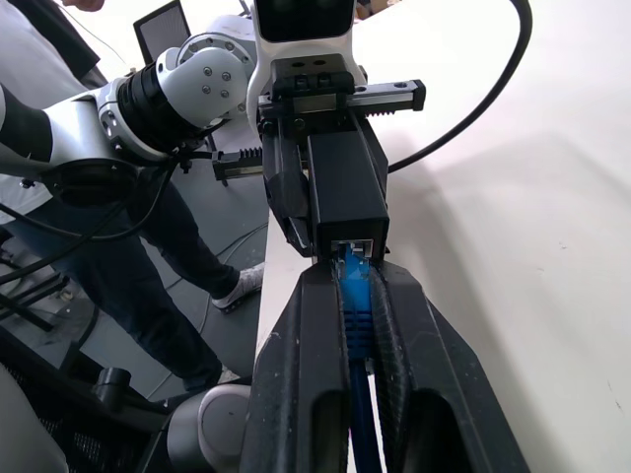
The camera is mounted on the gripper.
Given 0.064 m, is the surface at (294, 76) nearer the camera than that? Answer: Nope.
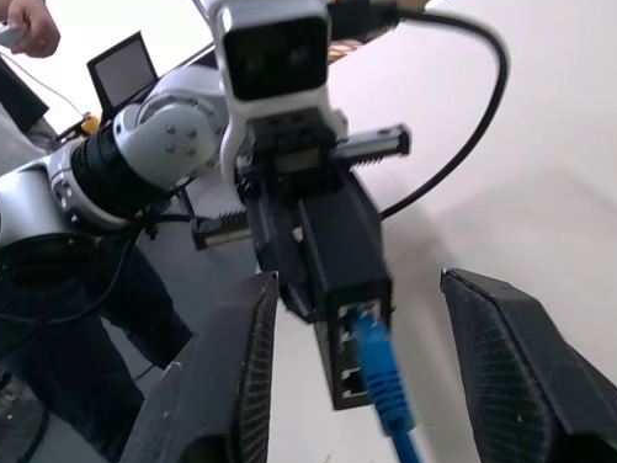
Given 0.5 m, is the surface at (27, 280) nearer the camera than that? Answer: Yep.
